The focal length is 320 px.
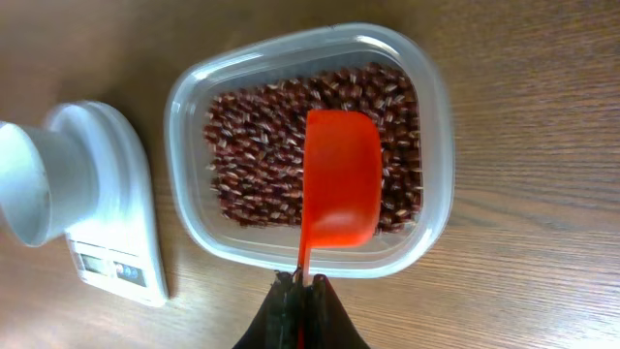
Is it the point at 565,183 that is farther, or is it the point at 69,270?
the point at 69,270

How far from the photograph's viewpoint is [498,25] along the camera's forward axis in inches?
6.69

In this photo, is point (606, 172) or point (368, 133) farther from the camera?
point (606, 172)

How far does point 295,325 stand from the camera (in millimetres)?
73

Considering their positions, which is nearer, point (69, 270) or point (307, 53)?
point (307, 53)

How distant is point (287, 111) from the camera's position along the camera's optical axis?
0.188 m

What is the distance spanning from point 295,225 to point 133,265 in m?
0.242

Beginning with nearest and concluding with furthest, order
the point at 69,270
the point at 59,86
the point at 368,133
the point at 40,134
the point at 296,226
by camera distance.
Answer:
1. the point at 368,133
2. the point at 296,226
3. the point at 40,134
4. the point at 59,86
5. the point at 69,270

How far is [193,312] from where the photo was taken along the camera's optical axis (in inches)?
13.03

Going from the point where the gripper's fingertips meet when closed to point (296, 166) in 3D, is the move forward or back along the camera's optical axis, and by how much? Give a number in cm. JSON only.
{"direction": "forward", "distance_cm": 9.3}

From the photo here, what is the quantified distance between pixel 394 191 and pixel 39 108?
515 mm

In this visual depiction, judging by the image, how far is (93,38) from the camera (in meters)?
0.355

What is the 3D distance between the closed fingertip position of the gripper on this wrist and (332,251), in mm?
68

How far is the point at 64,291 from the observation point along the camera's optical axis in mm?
480

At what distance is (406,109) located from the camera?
155mm

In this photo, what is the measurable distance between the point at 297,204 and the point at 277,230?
23mm

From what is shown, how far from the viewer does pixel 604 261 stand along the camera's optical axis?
0.530 ft

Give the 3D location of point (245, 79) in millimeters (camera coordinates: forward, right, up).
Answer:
(185, -36, 55)

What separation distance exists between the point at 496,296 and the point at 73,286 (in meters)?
0.546

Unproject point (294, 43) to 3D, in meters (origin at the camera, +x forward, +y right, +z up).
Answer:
(0.149, -0.006, 0.062)

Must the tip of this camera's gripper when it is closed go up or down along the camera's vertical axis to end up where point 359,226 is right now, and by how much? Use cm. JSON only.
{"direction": "up", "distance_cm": 1.8}

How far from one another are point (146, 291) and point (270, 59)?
29.9 cm

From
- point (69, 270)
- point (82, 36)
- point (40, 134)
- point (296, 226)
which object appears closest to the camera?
point (296, 226)

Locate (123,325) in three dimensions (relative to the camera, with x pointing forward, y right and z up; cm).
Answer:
(40.6, -23.9, -19.7)

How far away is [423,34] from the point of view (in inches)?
7.42

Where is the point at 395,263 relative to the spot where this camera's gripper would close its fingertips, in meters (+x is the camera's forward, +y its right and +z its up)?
(0.045, 0.040, -0.005)

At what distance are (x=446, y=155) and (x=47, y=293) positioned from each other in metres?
0.648
